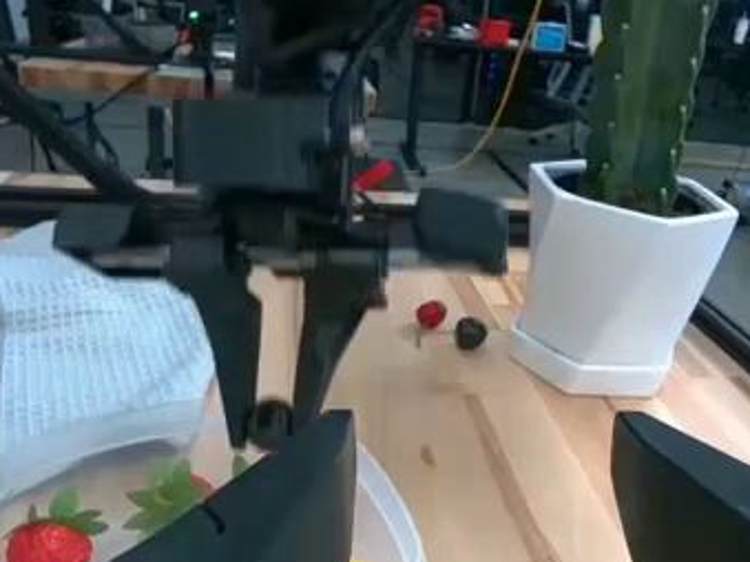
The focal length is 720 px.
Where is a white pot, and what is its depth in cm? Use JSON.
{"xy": [622, 262], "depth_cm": 44.4}
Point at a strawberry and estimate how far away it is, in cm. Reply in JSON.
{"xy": [47, 545], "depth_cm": 28.4}
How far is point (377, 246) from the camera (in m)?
0.27
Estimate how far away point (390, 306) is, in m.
0.57
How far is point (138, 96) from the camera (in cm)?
160.0
